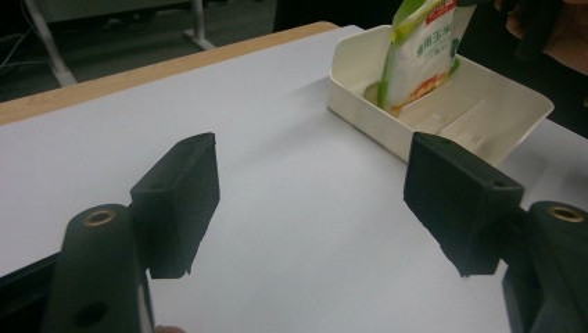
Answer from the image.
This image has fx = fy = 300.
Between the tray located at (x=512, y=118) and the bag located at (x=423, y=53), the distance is 0.161 metres.
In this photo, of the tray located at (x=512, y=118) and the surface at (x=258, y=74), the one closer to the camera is the tray located at (x=512, y=118).
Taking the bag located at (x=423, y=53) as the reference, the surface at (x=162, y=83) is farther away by 0.105 metres.
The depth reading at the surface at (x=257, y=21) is 2.288 metres.
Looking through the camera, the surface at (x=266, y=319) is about 0.228 metres away.
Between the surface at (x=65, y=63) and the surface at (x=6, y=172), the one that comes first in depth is the surface at (x=6, y=172).
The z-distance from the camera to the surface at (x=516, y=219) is 0.074 metres.
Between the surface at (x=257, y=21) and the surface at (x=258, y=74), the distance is 2.069 metres.
